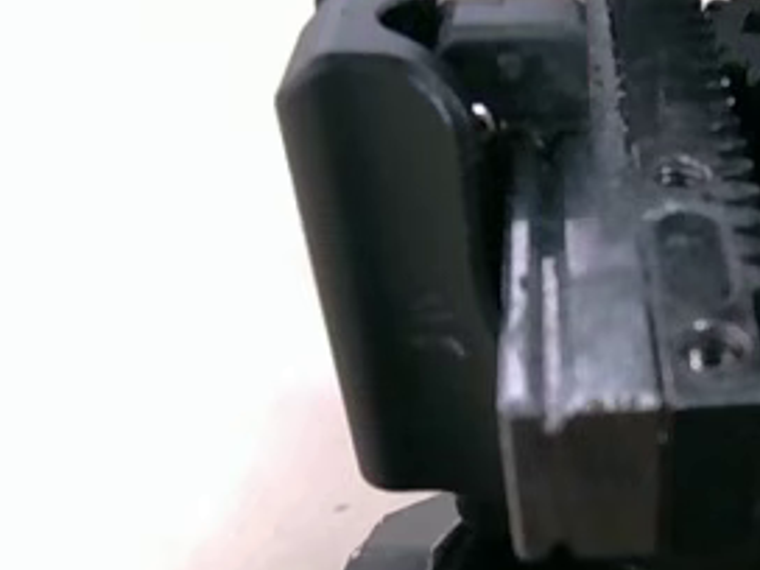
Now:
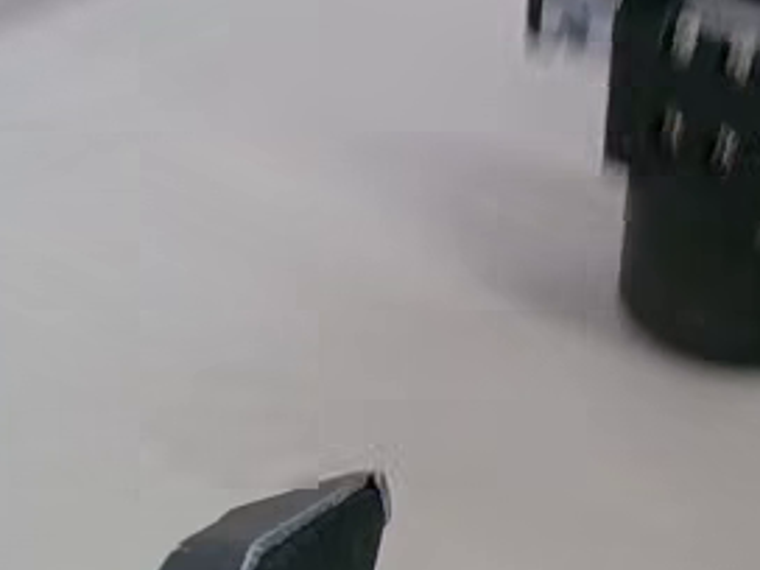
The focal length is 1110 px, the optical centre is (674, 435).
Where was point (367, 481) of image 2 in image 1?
on the gripper
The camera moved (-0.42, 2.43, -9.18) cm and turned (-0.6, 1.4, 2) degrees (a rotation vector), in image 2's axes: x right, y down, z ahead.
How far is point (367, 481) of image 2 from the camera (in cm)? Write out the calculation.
Match in image 1: it moves with the camera, so can't triangulate
Depth ~ 9.8 cm
